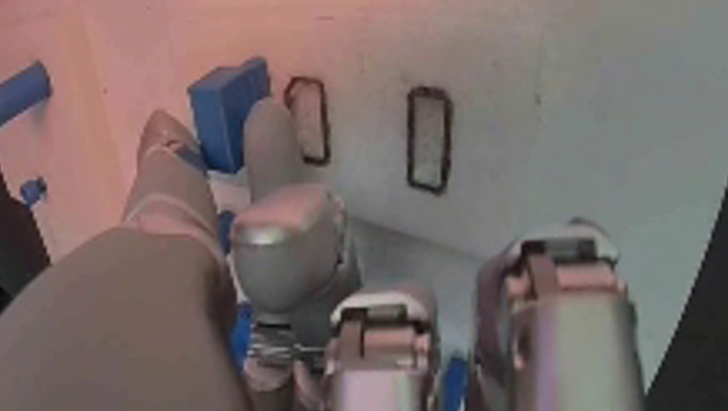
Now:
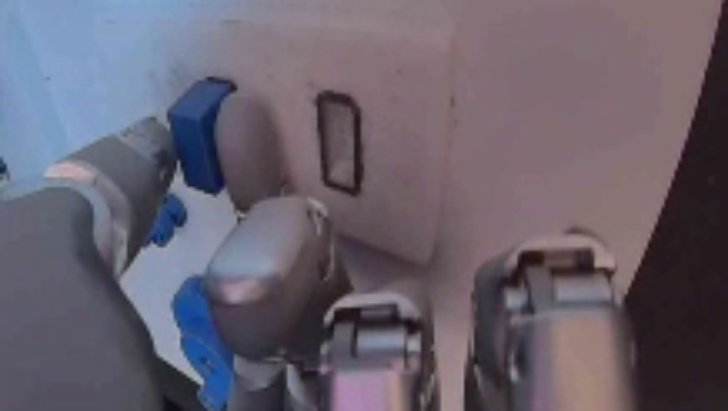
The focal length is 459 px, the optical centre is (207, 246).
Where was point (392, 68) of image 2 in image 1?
[484, 64]
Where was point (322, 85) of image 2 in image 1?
[416, 80]
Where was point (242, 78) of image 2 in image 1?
[331, 74]
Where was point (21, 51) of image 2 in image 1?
[81, 61]
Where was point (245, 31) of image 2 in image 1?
[340, 30]
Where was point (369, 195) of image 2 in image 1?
[453, 193]
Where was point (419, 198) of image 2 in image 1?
[502, 195]
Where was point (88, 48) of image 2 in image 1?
[159, 57]
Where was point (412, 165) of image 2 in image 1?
[498, 161]
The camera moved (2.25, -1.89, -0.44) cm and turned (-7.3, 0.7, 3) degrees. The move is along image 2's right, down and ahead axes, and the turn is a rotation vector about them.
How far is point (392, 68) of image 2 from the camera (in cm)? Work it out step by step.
Same point in image 1: (484, 64)
Lens distortion: too large to triangulate
Estimated depth ≈ 9.7 cm
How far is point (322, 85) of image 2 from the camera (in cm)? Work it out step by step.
Same point in image 1: (416, 80)
Lens distortion: too large to triangulate
Estimated depth ≈ 11.1 cm
